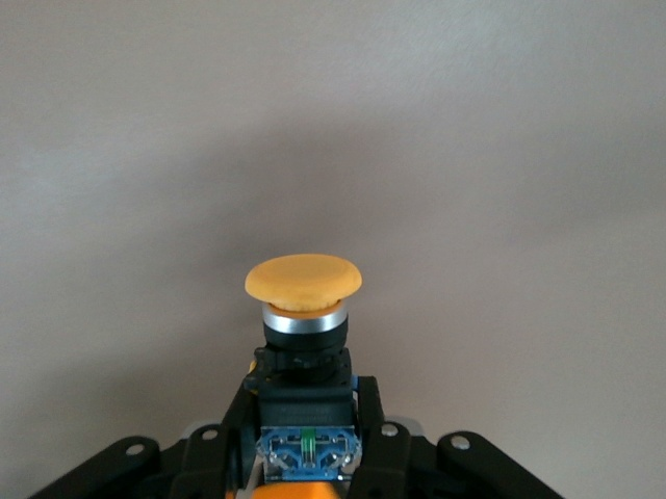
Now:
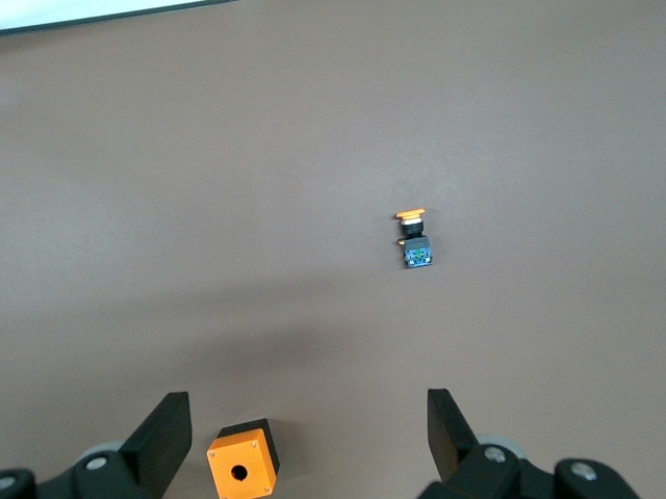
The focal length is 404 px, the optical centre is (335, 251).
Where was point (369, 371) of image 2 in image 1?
[471, 367]
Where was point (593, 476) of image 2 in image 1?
on the gripper
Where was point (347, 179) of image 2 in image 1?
[394, 40]
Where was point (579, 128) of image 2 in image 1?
out of view
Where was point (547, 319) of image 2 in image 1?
out of view
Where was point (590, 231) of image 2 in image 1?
out of view
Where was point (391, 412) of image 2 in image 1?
[509, 415]
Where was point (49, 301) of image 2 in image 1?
out of view
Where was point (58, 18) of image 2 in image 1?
out of view
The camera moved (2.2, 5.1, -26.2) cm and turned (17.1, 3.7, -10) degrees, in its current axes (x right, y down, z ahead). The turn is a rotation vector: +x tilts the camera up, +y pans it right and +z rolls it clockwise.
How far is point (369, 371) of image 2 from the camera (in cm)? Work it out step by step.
Same point in image 1: (471, 367)
Lens distortion: small
Without the rotation = (471, 367) rotated by (-17.1, -3.7, 10) degrees = (425, 534)
Disparity in y = 534 - 371 = 163 px
Pixels from centre = 534 - 251 = 283 px
Depth = (focal length * move down - pixels from centre * move ahead) / disparity = (404 * 5.1 - 283 * (-26.2)) / 163 = (2060.4 - (-7414.6)) / 163 = 9475 / 163 = 58.1 cm
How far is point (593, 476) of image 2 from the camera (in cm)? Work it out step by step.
Same point in image 1: it moves with the camera, so can't triangulate
Depth ~ 9.2 cm
